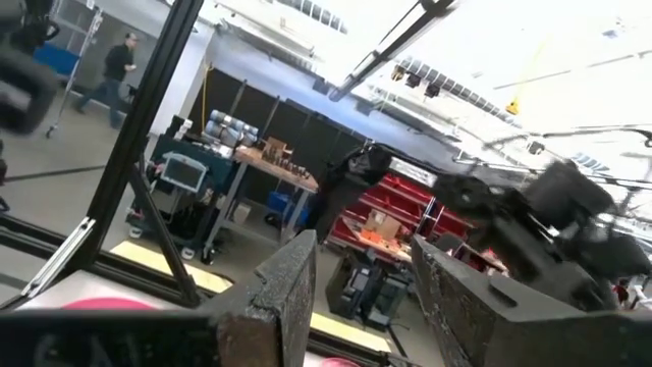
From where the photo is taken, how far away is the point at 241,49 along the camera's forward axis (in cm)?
462.3

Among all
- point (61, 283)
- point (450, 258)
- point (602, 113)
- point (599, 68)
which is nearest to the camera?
point (450, 258)

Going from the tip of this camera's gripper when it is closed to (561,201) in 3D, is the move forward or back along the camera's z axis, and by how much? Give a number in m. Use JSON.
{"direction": "forward", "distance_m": 0.254}

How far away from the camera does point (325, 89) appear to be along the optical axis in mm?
4769

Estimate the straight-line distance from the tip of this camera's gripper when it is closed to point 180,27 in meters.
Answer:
0.616

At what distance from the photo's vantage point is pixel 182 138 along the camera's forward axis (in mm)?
2593

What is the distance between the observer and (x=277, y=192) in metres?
3.436

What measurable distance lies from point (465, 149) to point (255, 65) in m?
3.304

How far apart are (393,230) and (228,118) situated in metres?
1.920

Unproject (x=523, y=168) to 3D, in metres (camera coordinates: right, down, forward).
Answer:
(2.897, -0.243, 4.859)

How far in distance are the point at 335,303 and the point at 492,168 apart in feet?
11.479

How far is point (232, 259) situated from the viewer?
295.6 cm

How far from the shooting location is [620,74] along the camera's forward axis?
2927mm

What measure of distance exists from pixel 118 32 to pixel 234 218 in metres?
3.199

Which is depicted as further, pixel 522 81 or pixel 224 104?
pixel 224 104

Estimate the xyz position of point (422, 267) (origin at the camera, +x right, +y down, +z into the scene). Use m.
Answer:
(0.027, 0.024, 0.095)

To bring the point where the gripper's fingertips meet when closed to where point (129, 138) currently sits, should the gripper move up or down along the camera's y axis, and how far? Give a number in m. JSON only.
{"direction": "up", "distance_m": 0.103}

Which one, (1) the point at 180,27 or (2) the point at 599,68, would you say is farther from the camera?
(2) the point at 599,68

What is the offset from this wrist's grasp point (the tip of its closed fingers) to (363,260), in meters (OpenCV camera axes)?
(0.317, 0.674, 2.928)

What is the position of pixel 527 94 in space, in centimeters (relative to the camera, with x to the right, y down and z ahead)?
(233.7, -106.3, 383.3)

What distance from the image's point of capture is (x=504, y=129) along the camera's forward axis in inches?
183.92

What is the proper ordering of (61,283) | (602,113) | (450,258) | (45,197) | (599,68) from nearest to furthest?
(450,258)
(61,283)
(45,197)
(599,68)
(602,113)

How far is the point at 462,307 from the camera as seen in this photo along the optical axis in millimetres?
71

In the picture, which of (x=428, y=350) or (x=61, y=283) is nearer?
(x=61, y=283)

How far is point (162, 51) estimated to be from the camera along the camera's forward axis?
57.8cm

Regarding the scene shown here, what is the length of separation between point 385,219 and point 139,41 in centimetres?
386.4

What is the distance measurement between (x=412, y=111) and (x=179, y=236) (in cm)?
364.4
